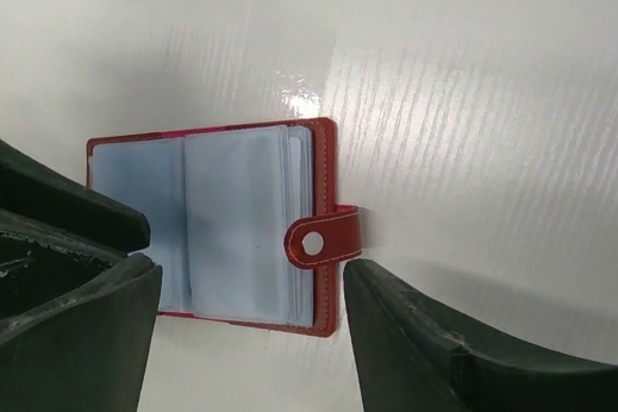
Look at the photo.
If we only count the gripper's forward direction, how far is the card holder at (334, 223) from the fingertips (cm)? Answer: Approx. 3.9 cm.
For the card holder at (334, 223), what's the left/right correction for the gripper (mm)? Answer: Right 34 mm.
